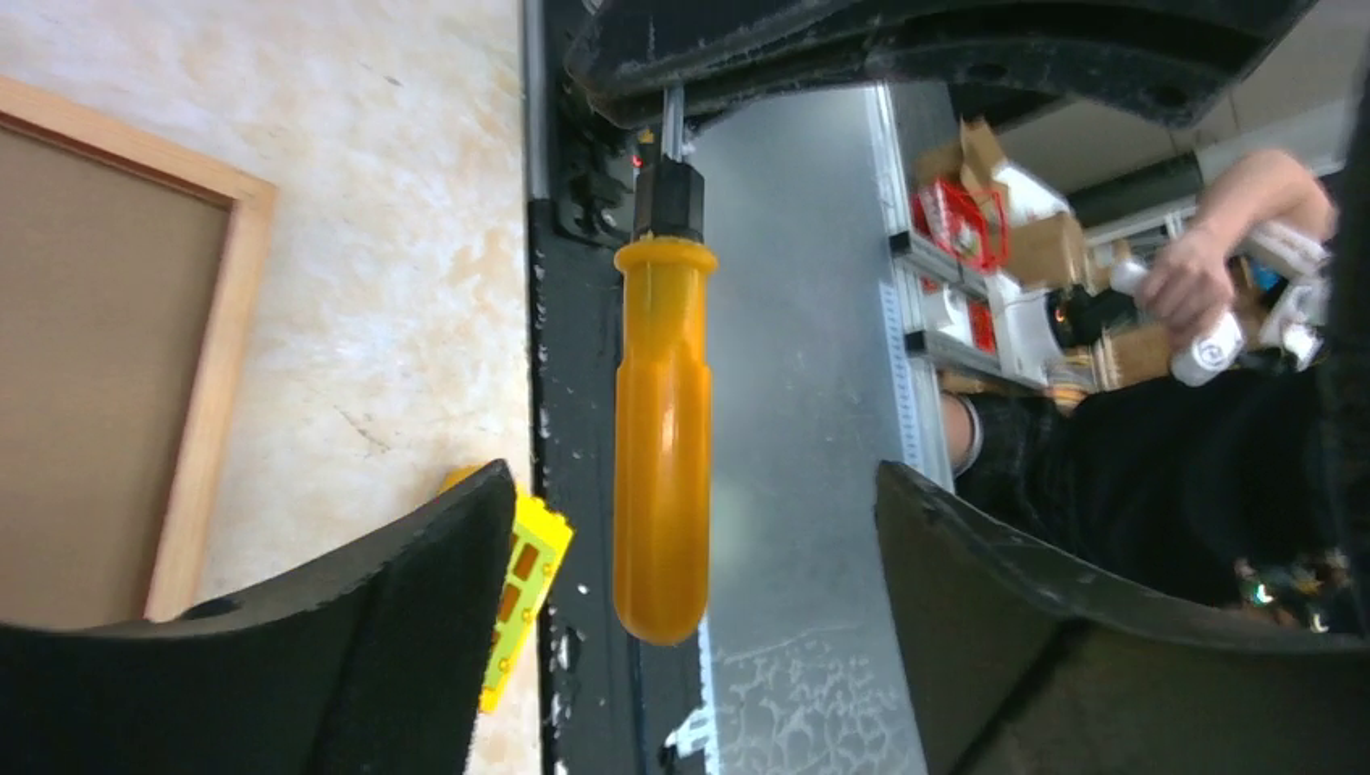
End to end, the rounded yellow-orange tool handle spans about 7 cm.
